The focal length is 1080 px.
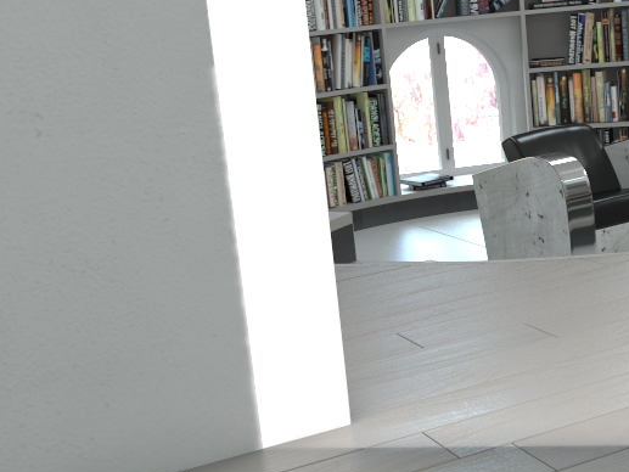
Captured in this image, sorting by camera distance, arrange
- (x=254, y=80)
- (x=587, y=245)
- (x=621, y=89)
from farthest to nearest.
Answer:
(x=621, y=89)
(x=587, y=245)
(x=254, y=80)

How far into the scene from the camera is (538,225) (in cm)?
488

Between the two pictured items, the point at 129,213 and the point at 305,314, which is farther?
the point at 305,314

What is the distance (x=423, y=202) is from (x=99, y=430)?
5.50 meters

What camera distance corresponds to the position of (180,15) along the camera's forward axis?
1654 millimetres

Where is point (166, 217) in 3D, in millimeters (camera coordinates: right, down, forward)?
(-227, -30, 1694)

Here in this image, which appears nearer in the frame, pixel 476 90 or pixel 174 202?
pixel 174 202

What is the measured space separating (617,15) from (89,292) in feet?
18.9

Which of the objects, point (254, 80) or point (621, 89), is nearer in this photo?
point (254, 80)

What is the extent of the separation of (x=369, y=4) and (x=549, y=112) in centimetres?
138

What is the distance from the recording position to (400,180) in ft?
23.8

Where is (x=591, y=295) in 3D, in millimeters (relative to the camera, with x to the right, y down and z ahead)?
(640, 137, 2451)

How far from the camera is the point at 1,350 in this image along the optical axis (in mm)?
1636

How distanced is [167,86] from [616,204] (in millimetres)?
3537

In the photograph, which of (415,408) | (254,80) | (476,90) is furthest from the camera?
(476,90)

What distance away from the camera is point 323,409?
6.05 feet

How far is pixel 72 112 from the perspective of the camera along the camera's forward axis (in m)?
1.62

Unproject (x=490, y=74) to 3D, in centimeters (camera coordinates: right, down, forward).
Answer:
(564, -516, 3403)

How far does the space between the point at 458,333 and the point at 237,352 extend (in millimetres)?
672

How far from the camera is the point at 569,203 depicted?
15.3 feet

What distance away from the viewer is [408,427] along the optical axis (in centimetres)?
182

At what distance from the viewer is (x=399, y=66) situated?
33293mm

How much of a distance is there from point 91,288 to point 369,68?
210 inches
